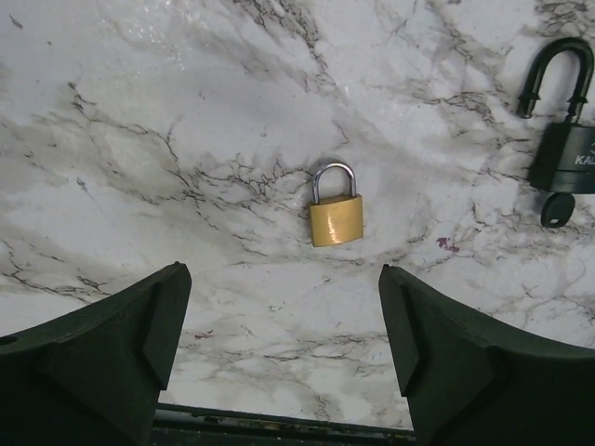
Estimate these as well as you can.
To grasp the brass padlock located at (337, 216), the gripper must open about 3.5cm.
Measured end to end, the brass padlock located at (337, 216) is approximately 5.5cm.
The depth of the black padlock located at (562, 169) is 25.3cm.
